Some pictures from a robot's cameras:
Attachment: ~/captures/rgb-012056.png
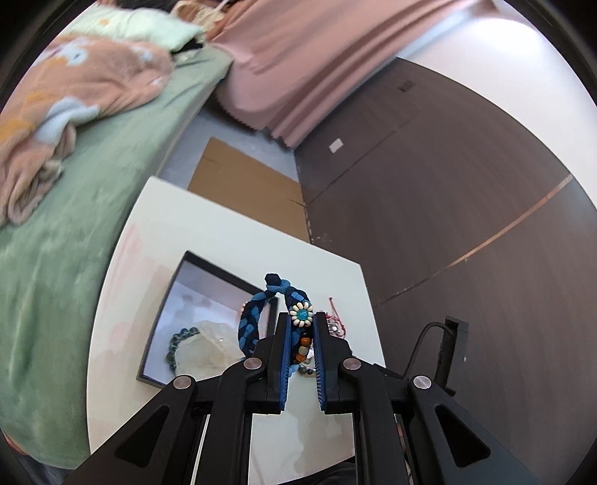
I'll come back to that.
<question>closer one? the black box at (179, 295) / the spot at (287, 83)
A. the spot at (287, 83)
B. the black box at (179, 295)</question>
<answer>B. the black box at (179, 295)</answer>
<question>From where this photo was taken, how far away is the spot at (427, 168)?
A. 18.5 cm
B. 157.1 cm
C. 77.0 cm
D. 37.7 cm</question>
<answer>C. 77.0 cm</answer>
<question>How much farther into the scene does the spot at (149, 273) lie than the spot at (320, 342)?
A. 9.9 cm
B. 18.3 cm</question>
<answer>A. 9.9 cm</answer>
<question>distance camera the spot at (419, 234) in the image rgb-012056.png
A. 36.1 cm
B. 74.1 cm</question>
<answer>B. 74.1 cm</answer>
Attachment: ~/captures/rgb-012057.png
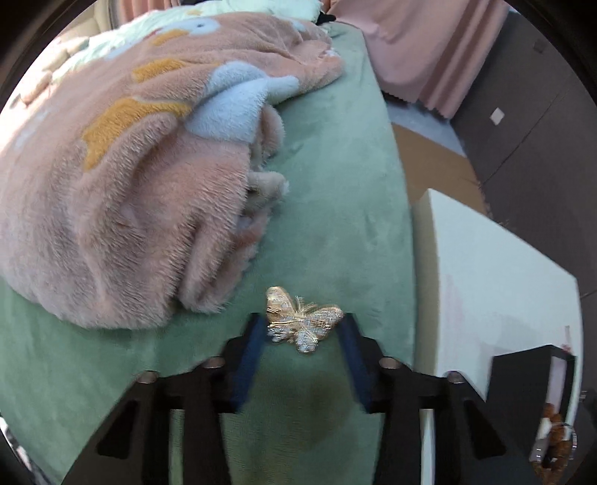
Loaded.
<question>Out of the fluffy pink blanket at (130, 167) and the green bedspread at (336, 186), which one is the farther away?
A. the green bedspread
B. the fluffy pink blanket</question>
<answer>A. the green bedspread</answer>
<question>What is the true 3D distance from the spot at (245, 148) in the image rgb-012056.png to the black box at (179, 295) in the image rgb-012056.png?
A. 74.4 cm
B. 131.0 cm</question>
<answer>B. 131.0 cm</answer>
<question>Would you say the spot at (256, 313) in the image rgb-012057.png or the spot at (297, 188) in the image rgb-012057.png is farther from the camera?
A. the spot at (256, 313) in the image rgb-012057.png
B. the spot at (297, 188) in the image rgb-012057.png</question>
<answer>B. the spot at (297, 188) in the image rgb-012057.png</answer>
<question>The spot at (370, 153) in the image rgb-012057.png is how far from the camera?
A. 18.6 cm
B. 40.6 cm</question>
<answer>A. 18.6 cm</answer>
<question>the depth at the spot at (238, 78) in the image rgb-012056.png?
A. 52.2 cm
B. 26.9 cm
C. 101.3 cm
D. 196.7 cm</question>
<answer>C. 101.3 cm</answer>
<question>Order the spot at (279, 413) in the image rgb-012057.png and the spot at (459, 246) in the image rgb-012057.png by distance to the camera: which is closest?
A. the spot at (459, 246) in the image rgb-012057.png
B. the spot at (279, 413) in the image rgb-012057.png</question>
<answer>B. the spot at (279, 413) in the image rgb-012057.png</answer>
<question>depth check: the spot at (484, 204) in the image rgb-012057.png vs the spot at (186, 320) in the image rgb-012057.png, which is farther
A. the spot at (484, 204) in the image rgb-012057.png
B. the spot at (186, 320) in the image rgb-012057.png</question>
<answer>A. the spot at (484, 204) in the image rgb-012057.png</answer>
